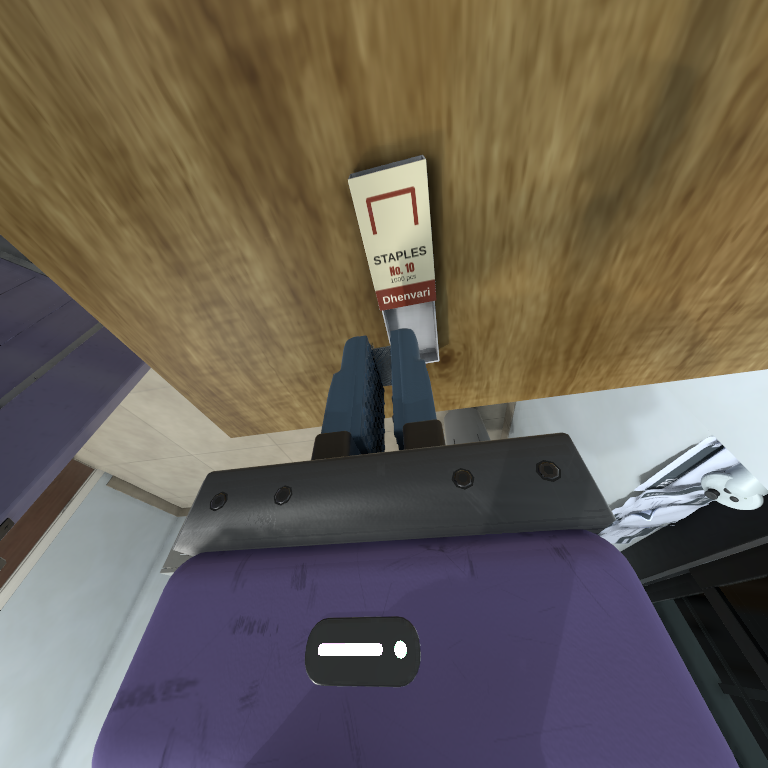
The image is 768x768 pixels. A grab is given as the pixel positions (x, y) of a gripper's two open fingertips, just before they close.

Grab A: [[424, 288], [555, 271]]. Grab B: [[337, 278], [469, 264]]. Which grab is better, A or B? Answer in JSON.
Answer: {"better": "B", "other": "finger_hits_object"}

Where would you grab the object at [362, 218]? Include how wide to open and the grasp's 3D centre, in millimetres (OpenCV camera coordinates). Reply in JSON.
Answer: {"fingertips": [[345, 253], [454, 228]], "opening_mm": 54, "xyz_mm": [7, -70, 132]}

